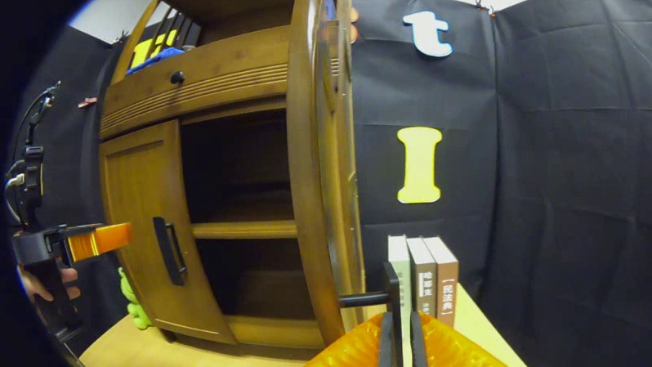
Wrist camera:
Does point column 456, row 93 lie farther from the camera than point column 184, row 172?
1) Yes
2) No
1

Point column 418, row 220 is less than 200cm from camera, true?
1) Yes
2) No
1

Guess how far point column 477, row 21 is from the lens.
1) 356.3cm
2) 223.0cm
3) 87.4cm
4) 139.6cm
3

Point column 582, row 165 or point column 437, row 112: which one is farther away from the camera?
1) point column 582, row 165
2) point column 437, row 112
2

what is distance of point column 367, row 176 to the camera
1) 147.6cm
2) 95.0cm
2

Estimate, in the real 3D scene, the distance from point column 477, row 21 to point column 437, row 112.
1) 38.0cm
2) 63.6cm
2

